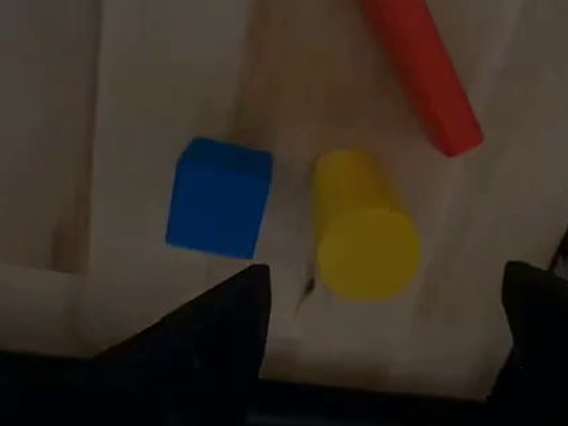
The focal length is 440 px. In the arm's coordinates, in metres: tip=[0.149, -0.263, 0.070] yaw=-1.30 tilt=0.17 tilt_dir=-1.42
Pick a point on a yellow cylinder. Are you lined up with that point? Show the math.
Yellow cylinder: at (367, 251)
Spot straight below the gripper: (380, 261)
Gap right in the image ≈ -0.004 m
Gap up in the image ≈ 0.003 m
Image right, in the arm's axes = (cos(yaw), sin(yaw)) = (cos(-1.30), sin(-1.30)) = (0.267, -0.964)
Image up, in the arm's axes = (-sin(yaw), cos(yaw)) = (0.964, 0.267)
Move = gap right × image right + gap up × image up = -0.004 × (0.267, -0.964) + 0.003 × (0.964, 0.267) = (0.002, 0.005) m
Target = tip + move = (0.149, -0.263) + (0.002, 0.005) = (0.151, -0.258) m
Distance to move = √(0.002² + 0.005²) = 0.005 m
Lined up (within 0.02 m)? 0.005 < 0.02, so yes
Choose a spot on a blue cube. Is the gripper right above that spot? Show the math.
Blue cube: at (223, 171)
Spot straight below the gripper: (380, 261)
Gap right in the image ≈ -0.043 m
Gap up in the image ≈ 0.018 m
Image right, in the arm's axes = (cos(yaw), sin(yaw)) = (cos(-1.30), sin(-1.30)) = (0.267, -0.964)
Image up, in the arm's axes = (-sin(yaw), cos(yaw)) = (0.964, 0.267)
Move = gap right × image right + gap up × image up = -0.043 × (0.267, -0.964) + 0.018 × (0.964, 0.267) = (0.006, 0.046) m
Target = tip + move = (0.149, -0.263) + (0.006, 0.046) = (0.155, -0.217) m
Distance to move = √(0.006² + 0.046²) = 0.046 m
Lined up (within 0.02 m)? 0.046 ≥ 0.02, so no
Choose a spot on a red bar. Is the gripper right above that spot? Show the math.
Red bar: at (410, 21)
Spot straight below the gripper: (380, 261)
Gap right in the image ≈ 0.015 m
Gap up in the image ≈ 0.061 m
Image right, in the arm's axes = (cos(yaw), sin(yaw)) = (cos(-1.30), sin(-1.30)) = (0.267, -0.964)
Image up, in the arm's axes = (-sin(yaw), cos(yaw)) = (0.964, 0.267)
Move = gap right × image right + gap up × image up = 0.015 × (0.267, -0.964) + 0.061 × (0.964, 0.267) = (0.063, 0.002) m
Target = tip + move = (0.149, -0.263) + (0.063, 0.002) = (0.212, -0.261) m
Distance to move = √(0.063² + 0.002²) = 0.063 m
Lined up (within 0.02 m)? 0.063 ≥ 0.02, so no
